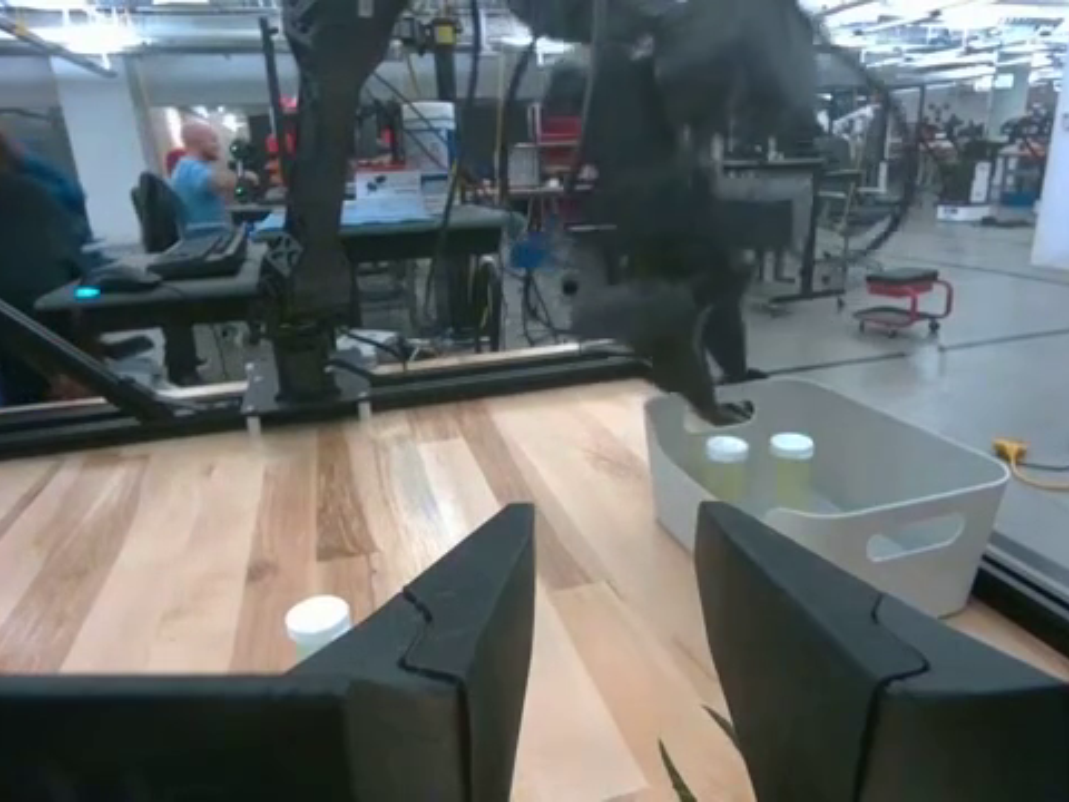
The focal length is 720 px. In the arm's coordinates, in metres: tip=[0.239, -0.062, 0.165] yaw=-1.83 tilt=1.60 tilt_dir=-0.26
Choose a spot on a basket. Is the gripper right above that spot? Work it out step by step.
Basket: pixel (914, 520)
Going straight down, the gripper lands: below the image
Error right in the image ≈ 0.170 m
Error up in the image ≈ 0.219 m
Image right, in the arm's axes = (cos(yaw), sin(yaw)) = (cos(-1.83), sin(-1.83)) = (-0.256, -0.967)
Image up, in the arm's axes = (-sin(yaw), cos(yaw)) = (0.967, -0.256)
Move = error right · image right + error up · image up = 0.170 · (-0.256, -0.967) + 0.219 · (0.967, -0.256) = (0.168, -0.220) m
Target = tip + move = (0.239, -0.062) + (0.168, -0.220) = (0.407, -0.282) m
Distance to move = √(0.168² + (-0.220)²) = 0.277 m
Lined up (within 0.02 m)? 0.277 ≥ 0.02, so no
